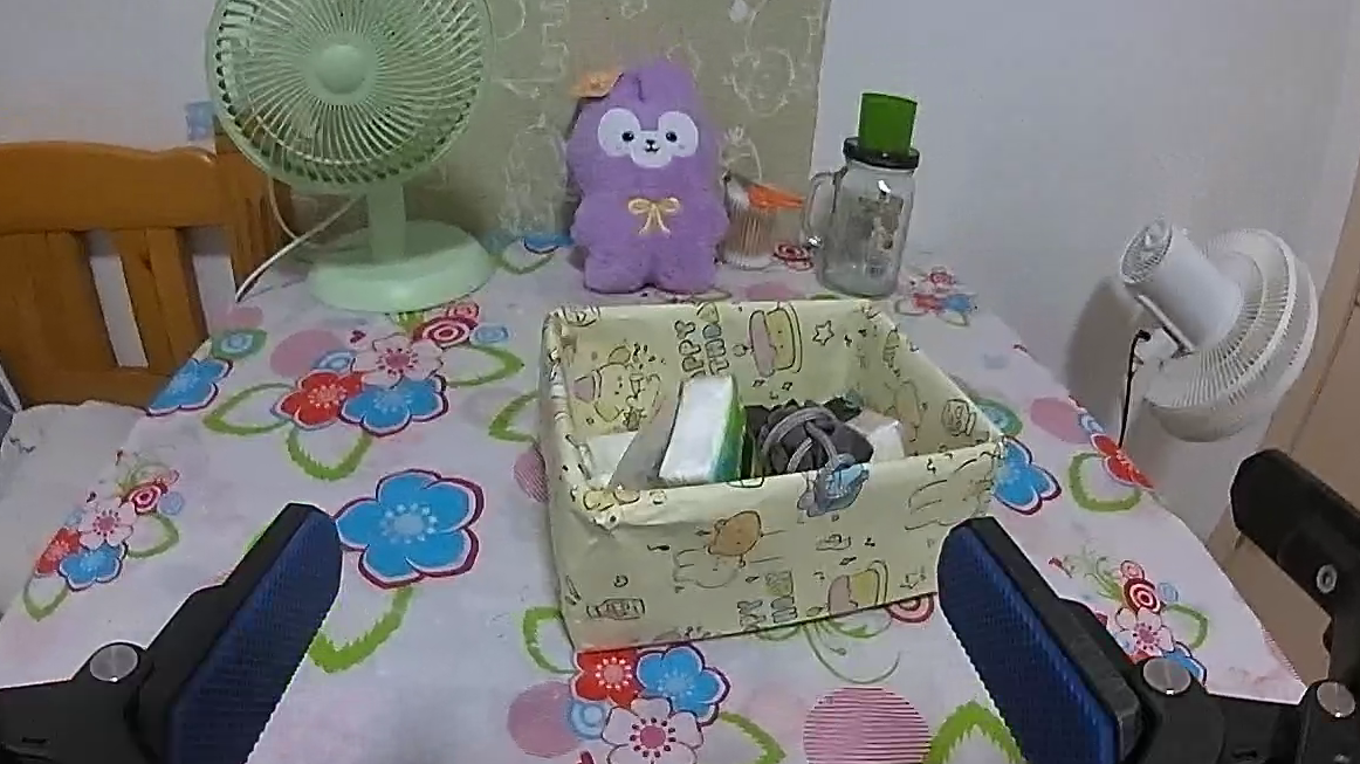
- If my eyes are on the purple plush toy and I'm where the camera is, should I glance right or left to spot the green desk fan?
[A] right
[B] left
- [B] left
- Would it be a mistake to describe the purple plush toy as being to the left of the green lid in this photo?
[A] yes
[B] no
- [B] no
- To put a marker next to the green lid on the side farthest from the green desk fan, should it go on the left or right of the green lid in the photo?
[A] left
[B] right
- [B] right
